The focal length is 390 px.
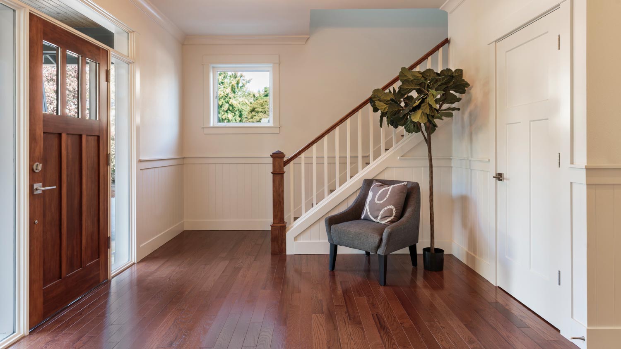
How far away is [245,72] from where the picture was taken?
5.80m

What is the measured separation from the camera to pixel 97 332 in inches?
96.4

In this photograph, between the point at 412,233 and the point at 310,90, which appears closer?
the point at 412,233

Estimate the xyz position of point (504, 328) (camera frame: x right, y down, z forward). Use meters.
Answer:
(1.23, 0.98, 2.49)

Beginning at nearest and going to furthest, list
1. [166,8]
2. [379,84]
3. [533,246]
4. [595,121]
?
1. [595,121]
2. [533,246]
3. [166,8]
4. [379,84]

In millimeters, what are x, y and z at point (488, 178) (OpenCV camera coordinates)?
(1559, 38, 3463)

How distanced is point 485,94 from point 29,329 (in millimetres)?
3853

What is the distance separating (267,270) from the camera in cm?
377

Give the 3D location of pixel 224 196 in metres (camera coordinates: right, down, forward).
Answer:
(-1.26, 0.32, 5.75)

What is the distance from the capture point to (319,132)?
223 inches

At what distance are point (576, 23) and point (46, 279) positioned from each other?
3705 millimetres

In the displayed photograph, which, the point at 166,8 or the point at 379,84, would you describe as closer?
the point at 166,8

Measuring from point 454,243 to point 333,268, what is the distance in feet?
4.76

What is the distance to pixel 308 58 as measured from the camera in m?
5.64

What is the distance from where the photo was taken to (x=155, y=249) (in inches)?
180

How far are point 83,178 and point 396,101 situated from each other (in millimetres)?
2782

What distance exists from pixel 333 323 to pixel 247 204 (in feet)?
11.1

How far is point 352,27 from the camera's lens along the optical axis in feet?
18.3

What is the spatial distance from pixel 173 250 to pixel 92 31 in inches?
95.3

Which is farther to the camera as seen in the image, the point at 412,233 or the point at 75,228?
the point at 412,233

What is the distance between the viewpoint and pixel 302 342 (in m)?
2.33

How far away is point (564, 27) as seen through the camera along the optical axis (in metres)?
2.37

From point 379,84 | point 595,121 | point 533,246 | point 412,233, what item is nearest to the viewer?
point 595,121
